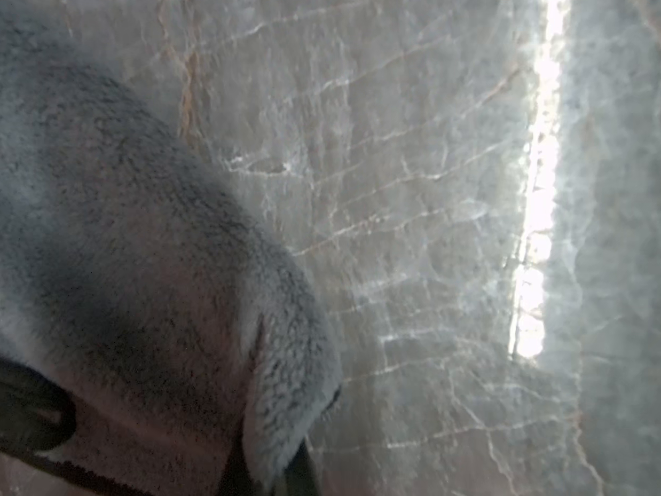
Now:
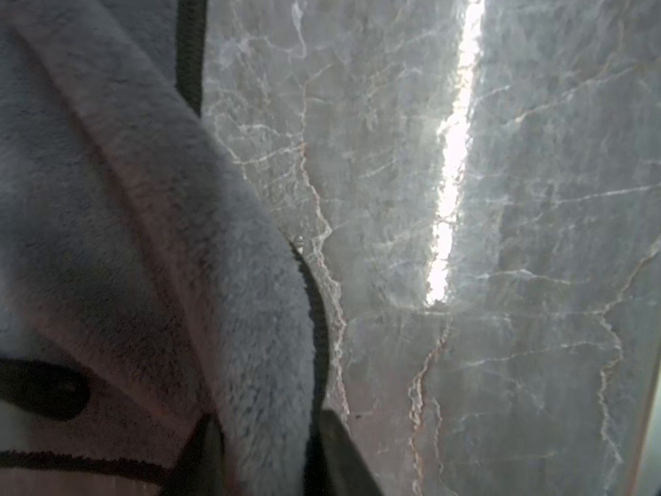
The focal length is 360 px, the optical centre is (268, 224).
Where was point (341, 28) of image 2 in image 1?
[637, 270]
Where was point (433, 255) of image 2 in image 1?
moved
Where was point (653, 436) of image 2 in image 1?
out of view
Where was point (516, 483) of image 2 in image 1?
out of view
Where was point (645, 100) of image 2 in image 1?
out of view
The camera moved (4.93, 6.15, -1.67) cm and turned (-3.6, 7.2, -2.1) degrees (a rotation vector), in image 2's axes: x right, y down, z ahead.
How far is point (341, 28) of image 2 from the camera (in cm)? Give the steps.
In image 1: (637, 270)
Lens distortion: small, but non-square pixels can throw off triangulation
Estimated depth ≈ 10.6 cm
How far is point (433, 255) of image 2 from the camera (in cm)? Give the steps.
In image 1: it moved, so can't triangulate
Estimated depth ≈ 11.2 cm
